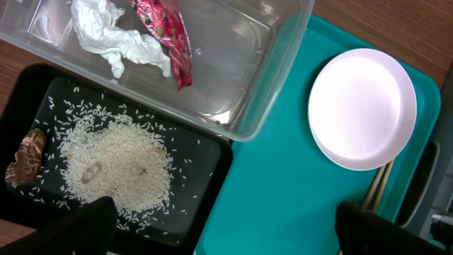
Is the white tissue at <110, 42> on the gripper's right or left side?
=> Left.
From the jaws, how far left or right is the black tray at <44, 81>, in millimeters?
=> 236 millimeters to the left.
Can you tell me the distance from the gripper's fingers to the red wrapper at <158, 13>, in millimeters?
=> About 270 millimeters.
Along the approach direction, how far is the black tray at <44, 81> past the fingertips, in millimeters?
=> About 218 millimeters.
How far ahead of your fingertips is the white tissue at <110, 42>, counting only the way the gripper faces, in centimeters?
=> About 21.7 centimeters.
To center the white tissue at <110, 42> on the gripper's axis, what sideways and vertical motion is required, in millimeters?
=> 139 millimeters to the left / 45 millimeters up.
